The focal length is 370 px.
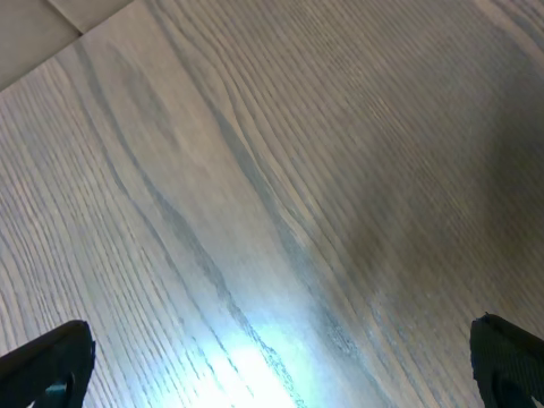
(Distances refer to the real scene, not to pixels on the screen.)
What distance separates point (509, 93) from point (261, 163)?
164mm

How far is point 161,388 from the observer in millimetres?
234

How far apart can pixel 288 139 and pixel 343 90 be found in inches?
1.98

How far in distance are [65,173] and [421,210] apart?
253mm

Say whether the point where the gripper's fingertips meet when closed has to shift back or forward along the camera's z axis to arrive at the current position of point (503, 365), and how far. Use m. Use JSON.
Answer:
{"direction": "back", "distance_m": 0.026}

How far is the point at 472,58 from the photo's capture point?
231 mm

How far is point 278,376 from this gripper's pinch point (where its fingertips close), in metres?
0.14

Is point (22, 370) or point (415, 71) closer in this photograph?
point (22, 370)

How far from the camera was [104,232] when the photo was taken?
264 mm

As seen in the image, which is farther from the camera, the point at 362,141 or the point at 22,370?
the point at 362,141

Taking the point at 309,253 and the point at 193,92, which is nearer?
the point at 309,253

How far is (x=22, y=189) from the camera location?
0.939 feet

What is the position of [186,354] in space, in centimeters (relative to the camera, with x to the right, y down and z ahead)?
(-5.4, 9.5, 23.4)

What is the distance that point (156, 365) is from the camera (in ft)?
0.78

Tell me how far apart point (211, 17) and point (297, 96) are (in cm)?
9.7

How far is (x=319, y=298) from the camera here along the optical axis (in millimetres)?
223

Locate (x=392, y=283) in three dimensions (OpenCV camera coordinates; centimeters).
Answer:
(7.2, 4.8, 21.5)

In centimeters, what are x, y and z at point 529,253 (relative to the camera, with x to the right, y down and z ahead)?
(14.8, 2.8, 20.2)

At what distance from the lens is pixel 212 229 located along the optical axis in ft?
0.81

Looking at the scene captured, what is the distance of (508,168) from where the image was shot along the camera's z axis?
8.40 inches

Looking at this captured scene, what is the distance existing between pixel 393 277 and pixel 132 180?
0.19m

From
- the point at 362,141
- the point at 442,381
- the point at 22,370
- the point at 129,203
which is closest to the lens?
the point at 22,370

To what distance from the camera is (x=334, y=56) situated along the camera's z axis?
0.25 metres

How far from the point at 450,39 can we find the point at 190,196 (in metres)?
0.20

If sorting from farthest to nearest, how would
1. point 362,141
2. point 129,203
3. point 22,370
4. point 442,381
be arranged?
1. point 129,203
2. point 362,141
3. point 442,381
4. point 22,370

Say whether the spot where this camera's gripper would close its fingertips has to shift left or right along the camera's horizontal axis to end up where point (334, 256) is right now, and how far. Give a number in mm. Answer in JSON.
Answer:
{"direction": "right", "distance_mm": 35}

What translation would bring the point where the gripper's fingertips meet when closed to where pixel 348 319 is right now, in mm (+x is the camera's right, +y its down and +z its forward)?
(41, 35, 122)
